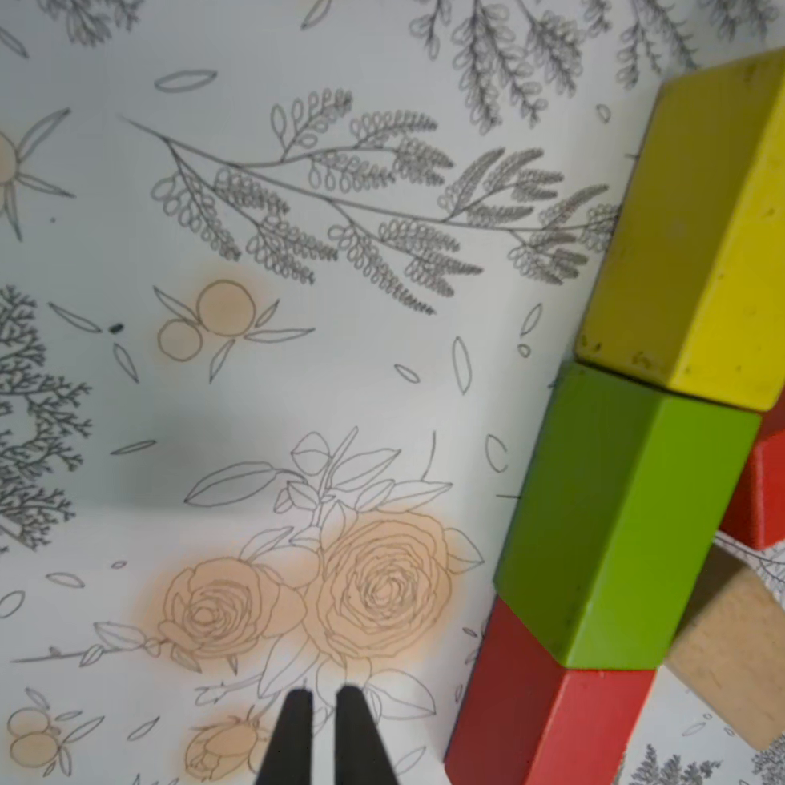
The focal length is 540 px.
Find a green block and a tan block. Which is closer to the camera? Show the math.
Green block: at (641, 452), depth: about 11.1 cm
Tan block: at (742, 658), depth: about 13.7 cm
Comparison: 11.1 < 13.7
Answer: green block
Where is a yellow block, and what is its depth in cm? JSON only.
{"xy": [769, 131], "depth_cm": 9.6}
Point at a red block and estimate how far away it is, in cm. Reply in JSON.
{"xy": [545, 722], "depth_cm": 12.7}
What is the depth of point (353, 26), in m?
0.10
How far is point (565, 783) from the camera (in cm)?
13.4
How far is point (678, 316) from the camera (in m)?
0.11
